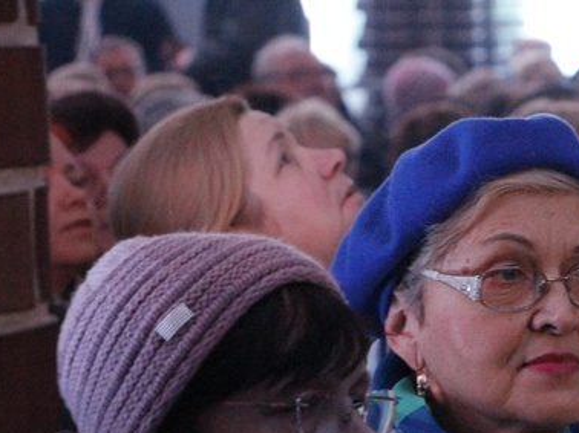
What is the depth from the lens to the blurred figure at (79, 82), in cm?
1453.9
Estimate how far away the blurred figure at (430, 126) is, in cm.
1014.8
